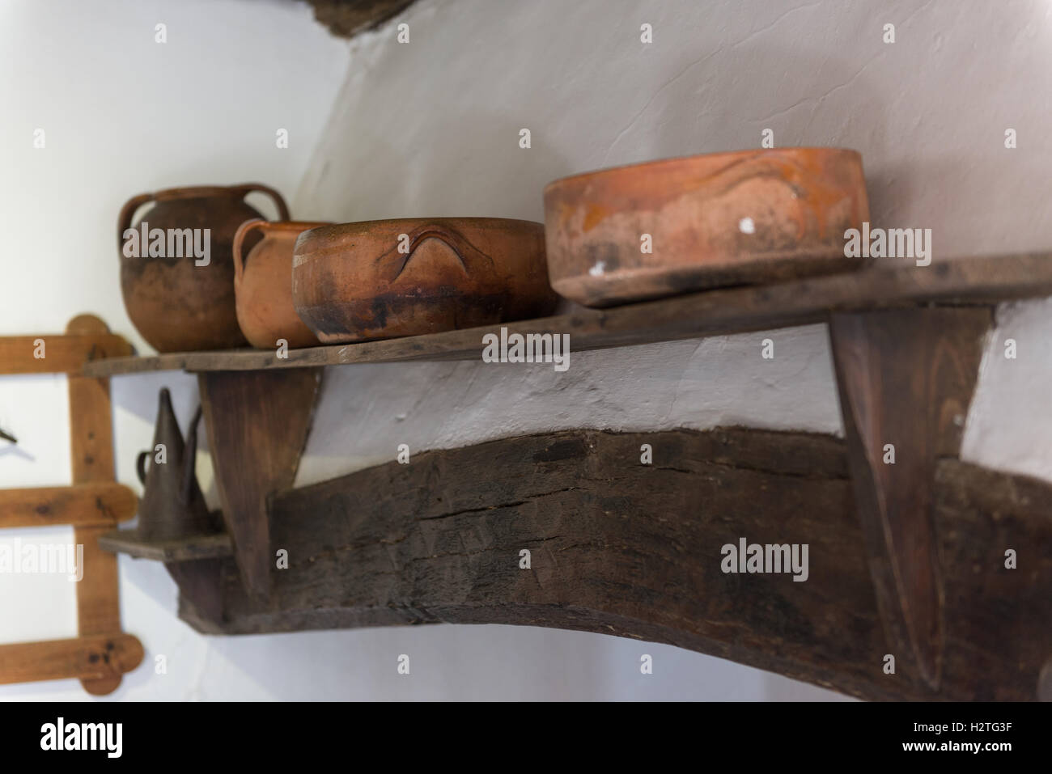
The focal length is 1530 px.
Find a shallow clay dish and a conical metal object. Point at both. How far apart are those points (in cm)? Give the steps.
Shallow clay dish: pixel (702, 224), depth ≈ 118.2 cm
Conical metal object: pixel (171, 480), depth ≈ 210.7 cm
Difference across the image ≈ 67.3 cm
Depth difference = 210.7 - 118.2 = 92.5 cm
Total distance = sqrt(difference across the image^2 + depth difference^2) = sqrt(67.3^2 + 92.5^2) = 114.4 cm
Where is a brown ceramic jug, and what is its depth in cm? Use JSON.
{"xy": [186, 265], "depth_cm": 199.5}
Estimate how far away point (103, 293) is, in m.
2.235
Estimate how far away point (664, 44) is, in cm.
157.9
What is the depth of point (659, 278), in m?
1.205
